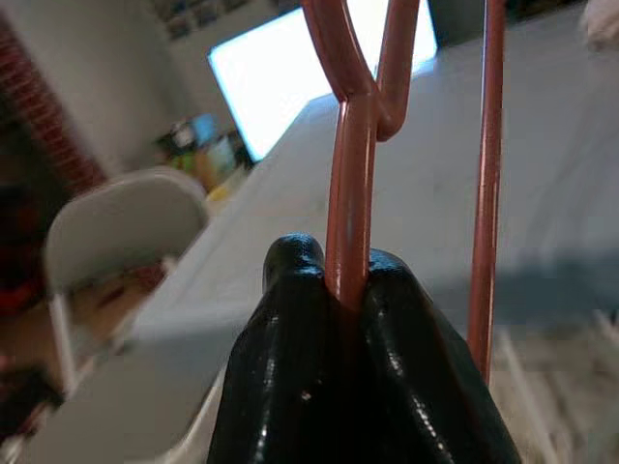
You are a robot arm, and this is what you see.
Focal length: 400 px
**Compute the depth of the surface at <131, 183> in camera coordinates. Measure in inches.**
approx. 32.0 inches

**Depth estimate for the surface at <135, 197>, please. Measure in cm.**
approx. 80.5 centimetres

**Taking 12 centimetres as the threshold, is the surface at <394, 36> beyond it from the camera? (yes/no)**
no

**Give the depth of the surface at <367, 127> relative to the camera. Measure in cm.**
approx. 7.7 centimetres

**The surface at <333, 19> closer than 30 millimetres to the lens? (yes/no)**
no

